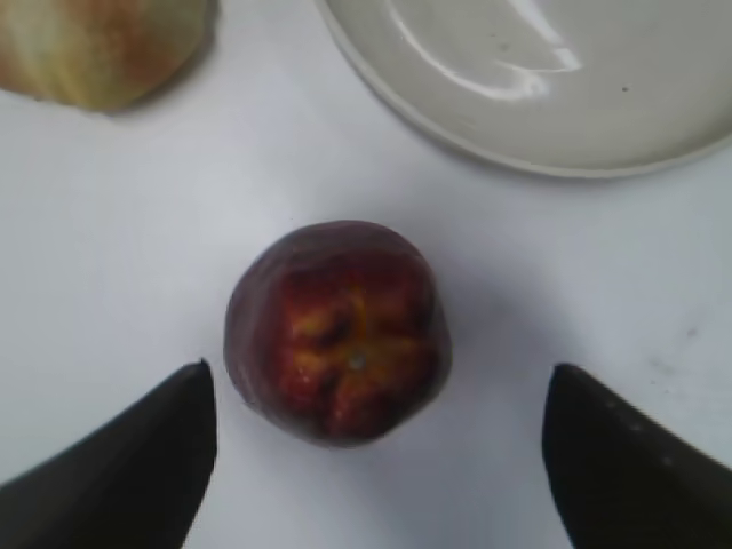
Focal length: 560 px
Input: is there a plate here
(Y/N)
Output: Y
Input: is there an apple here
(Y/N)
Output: Y
